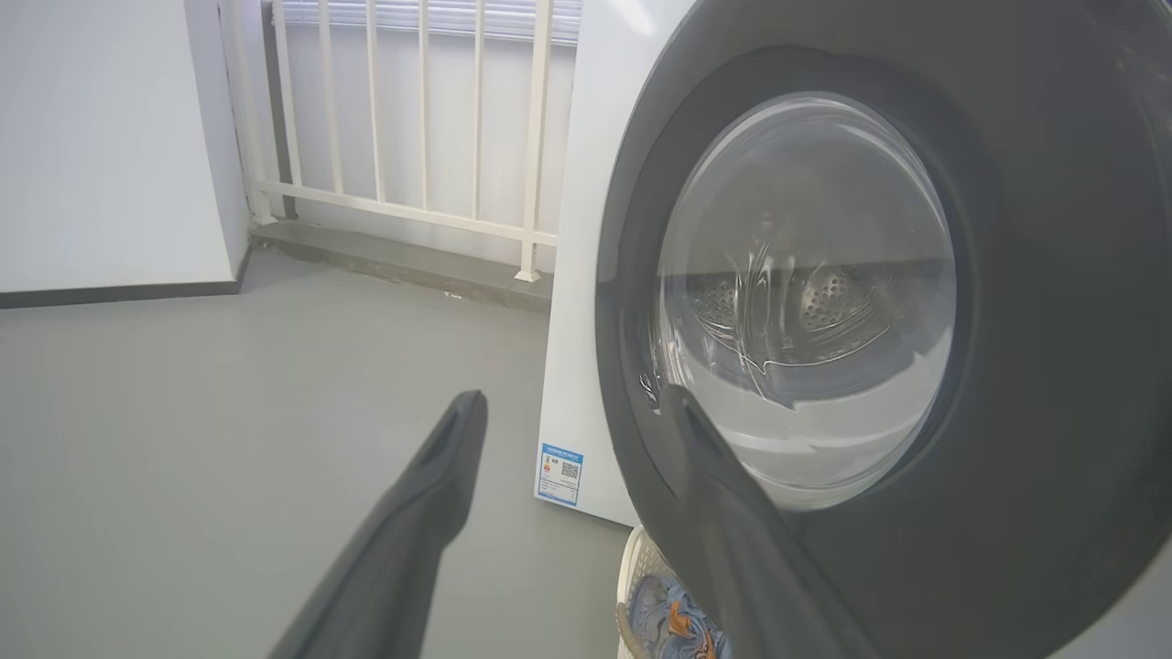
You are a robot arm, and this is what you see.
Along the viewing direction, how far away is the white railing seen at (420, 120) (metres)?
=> 1.455 m
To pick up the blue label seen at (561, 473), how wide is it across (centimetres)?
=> 7.2 cm
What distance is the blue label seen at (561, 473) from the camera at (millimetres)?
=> 705 mm
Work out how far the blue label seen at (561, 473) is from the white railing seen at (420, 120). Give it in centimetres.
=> 131.7 cm
